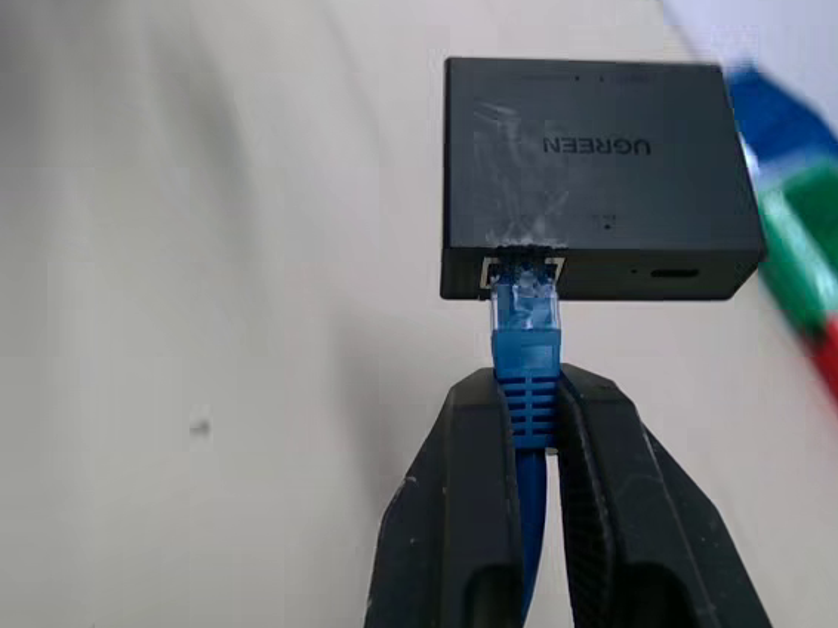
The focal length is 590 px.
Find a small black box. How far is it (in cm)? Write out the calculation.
Location: (603, 169)
Edges: (445, 178), (750, 181)
Size in pixels = √((750 - 445)² + (181 - 178)²) = 305 px
Physical size ≈ 5.1 cm
Depth = focal length · physical size / size in pixels = 590 · 5.1 / 305 = 9.9 cm
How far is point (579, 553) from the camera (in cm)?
7.1
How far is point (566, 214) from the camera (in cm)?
9.5
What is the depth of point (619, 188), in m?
0.10
